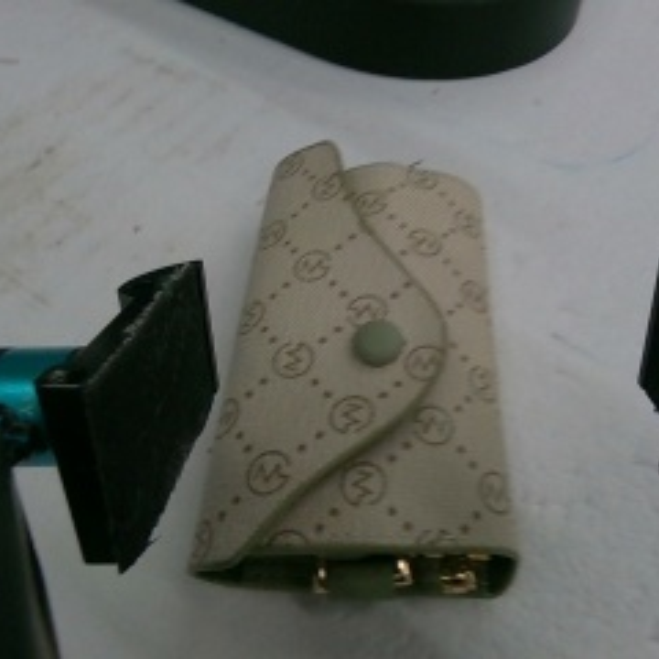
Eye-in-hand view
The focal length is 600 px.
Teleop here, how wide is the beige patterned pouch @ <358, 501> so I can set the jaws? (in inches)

2.2 in

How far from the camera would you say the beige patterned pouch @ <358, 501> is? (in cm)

11.0 cm

